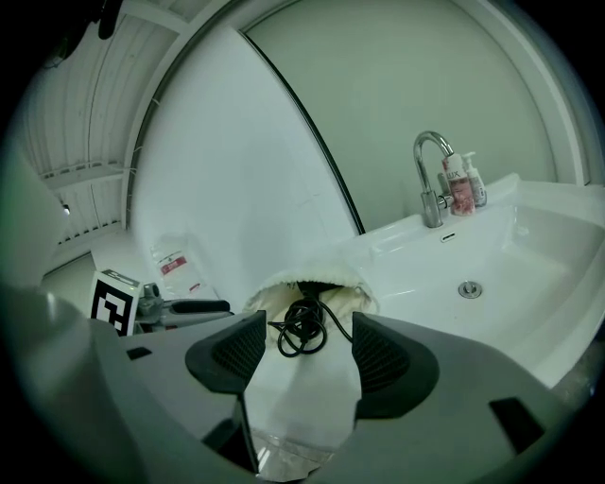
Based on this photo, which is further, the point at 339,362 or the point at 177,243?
the point at 177,243

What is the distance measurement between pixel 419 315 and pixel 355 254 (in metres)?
0.263

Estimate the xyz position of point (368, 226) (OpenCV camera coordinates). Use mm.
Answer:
(286, -71, 605)

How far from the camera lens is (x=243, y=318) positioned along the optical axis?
92 millimetres

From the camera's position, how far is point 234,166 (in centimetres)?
58.2

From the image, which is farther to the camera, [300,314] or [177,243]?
[177,243]

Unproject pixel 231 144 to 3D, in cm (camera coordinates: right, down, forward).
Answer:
(-34.4, -46.3, 55.1)

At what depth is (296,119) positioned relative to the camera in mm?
427

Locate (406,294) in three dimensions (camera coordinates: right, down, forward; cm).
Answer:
(28.6, 14.7, 33.8)

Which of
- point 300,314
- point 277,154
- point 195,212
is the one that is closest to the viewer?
point 300,314

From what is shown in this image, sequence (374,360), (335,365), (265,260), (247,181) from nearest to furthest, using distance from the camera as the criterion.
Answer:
(374,360) < (335,365) < (247,181) < (265,260)

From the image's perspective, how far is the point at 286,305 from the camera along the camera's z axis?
26.4 centimetres

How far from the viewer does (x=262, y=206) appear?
595 mm

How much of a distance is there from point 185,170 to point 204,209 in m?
0.328

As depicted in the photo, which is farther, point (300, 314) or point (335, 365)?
point (300, 314)

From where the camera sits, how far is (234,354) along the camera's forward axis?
66 mm

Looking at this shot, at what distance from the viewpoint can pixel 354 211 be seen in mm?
596

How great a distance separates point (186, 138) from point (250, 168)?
2.104 ft

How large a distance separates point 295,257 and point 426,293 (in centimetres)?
49.3

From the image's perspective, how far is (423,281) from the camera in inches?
13.19

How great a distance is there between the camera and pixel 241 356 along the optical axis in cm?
7.2

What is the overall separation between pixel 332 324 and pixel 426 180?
44.6 cm

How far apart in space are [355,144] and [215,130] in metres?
0.703
